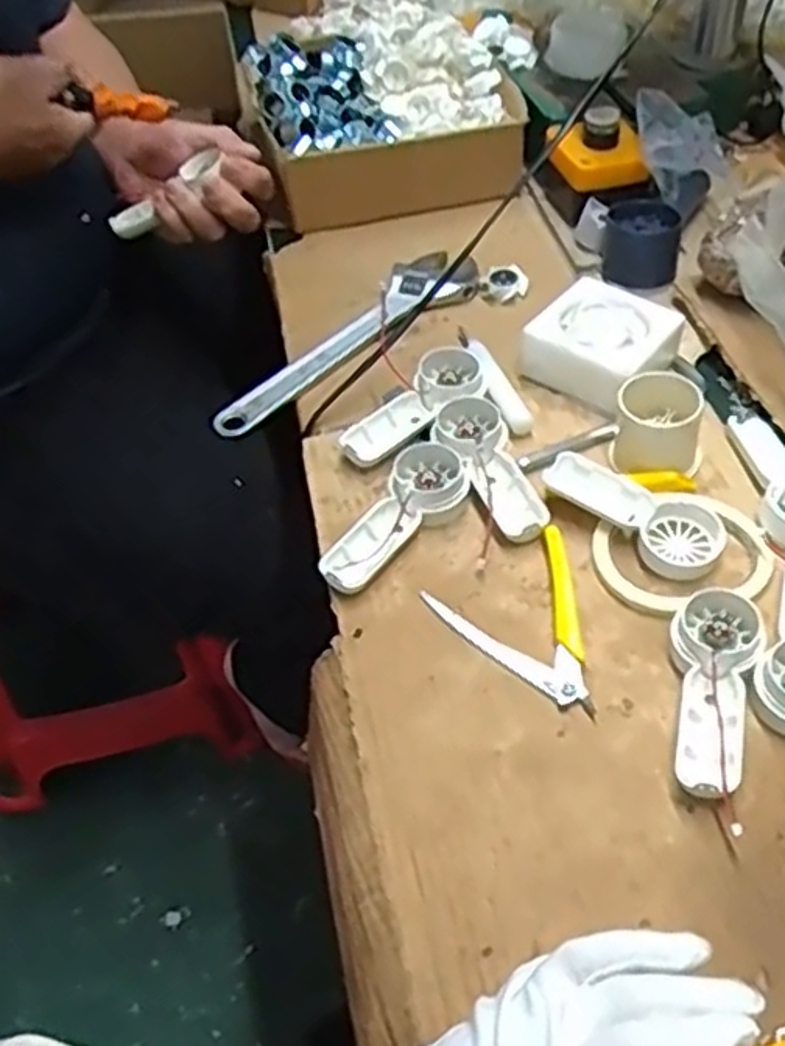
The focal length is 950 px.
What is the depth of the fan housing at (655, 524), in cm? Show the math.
Edges: (542, 478), (723, 552)
Physical span parallel to the image plane ≈ 11.6 cm
Span in the image = √((723 - 542)² + (552 - 478)²) = 196 px
Depth = focal length · physical span / span in the image = 950 · 11.6 / 196 = 56.2 cm
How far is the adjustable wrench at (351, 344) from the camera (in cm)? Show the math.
Edges: (213, 420), (475, 259)
Physical span parallel to the image plane ≈ 21.8 cm
Span in the image = √((475 - 213)² + (420 - 259)²) = 308 px
Depth = focal length · physical span / span in the image = 950 · 21.8 / 308 = 67.2 cm
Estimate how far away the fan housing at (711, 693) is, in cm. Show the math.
Edges: (716, 587), (716, 799)
Physical span parallel to the image plane ≈ 10.7 cm
Span in the image = 799 - 587 = 212 px
Depth = focal length · physical span / span in the image = 950 · 10.7 / 212 = 47.9 cm
